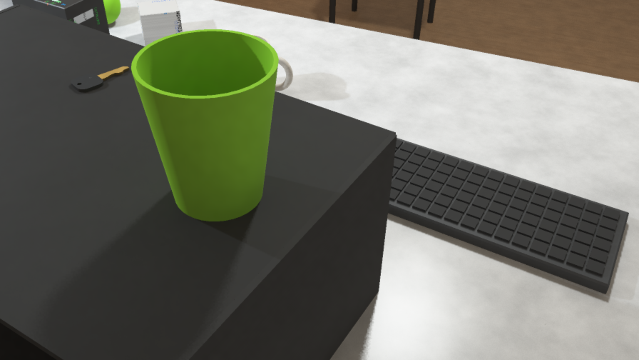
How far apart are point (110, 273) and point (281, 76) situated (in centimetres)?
62.4

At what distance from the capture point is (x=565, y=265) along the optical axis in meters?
0.648

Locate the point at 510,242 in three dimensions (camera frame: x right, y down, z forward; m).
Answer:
(0.203, 0.066, 0.673)

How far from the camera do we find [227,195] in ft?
1.362

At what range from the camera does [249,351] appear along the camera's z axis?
0.410 m

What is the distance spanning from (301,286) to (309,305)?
0.110 feet

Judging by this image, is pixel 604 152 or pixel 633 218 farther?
pixel 604 152

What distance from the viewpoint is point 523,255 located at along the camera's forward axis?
0.661m

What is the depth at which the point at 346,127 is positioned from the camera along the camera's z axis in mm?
525

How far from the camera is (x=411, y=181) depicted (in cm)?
74.8

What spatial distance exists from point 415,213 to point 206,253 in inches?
13.77

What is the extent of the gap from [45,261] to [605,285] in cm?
51.5

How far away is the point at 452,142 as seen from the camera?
2.761 ft

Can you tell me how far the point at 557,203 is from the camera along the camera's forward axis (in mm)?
721

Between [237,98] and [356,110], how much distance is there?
1.796 feet

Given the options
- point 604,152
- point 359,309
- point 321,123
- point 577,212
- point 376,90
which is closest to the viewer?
point 321,123

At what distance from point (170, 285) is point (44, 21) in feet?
1.382

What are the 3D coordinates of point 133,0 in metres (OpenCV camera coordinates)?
(-0.348, -0.336, 1.186)

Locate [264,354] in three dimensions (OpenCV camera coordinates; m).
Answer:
(-0.037, 0.120, 0.434)

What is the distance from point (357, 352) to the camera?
1.890 ft

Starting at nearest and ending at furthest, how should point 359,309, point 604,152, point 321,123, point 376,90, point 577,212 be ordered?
1. point 321,123
2. point 359,309
3. point 577,212
4. point 604,152
5. point 376,90

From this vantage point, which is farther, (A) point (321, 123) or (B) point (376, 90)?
(B) point (376, 90)

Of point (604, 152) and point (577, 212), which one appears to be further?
point (604, 152)
